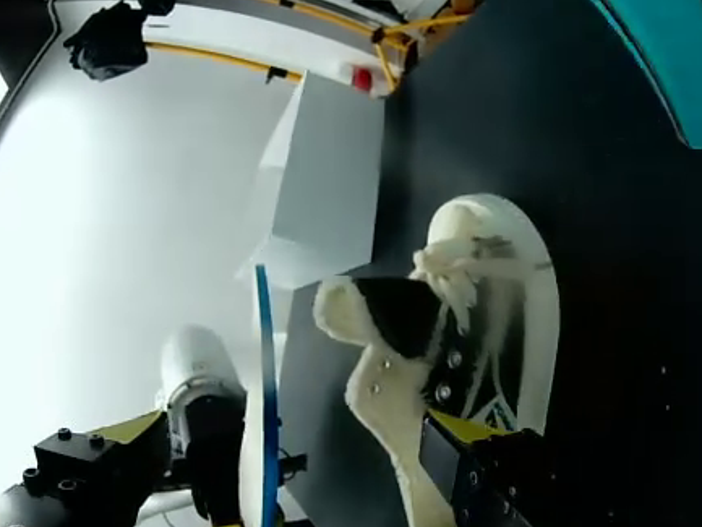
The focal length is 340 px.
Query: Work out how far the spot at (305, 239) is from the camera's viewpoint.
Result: 43 cm
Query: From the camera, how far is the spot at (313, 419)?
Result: 51 cm
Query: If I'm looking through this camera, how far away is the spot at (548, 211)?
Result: 22 cm
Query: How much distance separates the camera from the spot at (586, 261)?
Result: 18 cm
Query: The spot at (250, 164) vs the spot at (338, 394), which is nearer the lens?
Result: The spot at (338, 394)
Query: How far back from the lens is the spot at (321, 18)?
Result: 178 cm
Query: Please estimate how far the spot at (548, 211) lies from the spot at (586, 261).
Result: 5 cm
